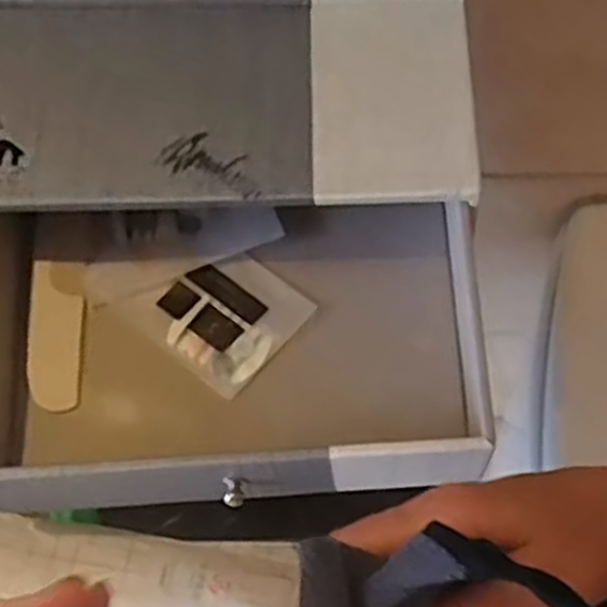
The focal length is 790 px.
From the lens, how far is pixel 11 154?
0.415 metres

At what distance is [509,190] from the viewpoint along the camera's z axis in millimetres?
772

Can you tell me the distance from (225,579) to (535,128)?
47.6 cm

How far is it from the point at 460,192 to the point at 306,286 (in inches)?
3.86

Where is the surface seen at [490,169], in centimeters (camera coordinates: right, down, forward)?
(17.6, -12.0, 75.0)

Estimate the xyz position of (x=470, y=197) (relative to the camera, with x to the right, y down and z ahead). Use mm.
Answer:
(82, -49, 389)

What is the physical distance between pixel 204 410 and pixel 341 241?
120 mm

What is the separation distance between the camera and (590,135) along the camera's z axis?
709mm

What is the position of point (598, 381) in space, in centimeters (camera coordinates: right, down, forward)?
(28.3, 7.3, 72.5)

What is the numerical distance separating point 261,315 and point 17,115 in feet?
0.481

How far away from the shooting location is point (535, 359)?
0.729 metres

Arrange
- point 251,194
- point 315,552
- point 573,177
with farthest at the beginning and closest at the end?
1. point 573,177
2. point 251,194
3. point 315,552

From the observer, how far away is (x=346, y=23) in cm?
43.3

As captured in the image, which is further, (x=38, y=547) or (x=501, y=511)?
(x=38, y=547)

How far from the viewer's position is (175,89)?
42.6cm

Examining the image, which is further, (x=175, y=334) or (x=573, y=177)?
(x=573, y=177)

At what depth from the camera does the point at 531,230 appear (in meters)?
0.819

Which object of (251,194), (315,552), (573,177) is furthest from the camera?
(573,177)

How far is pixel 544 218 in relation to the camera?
80.7 centimetres

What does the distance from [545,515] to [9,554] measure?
280 millimetres

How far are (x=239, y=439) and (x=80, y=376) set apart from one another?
0.287ft

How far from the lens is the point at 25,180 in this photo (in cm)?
40.8
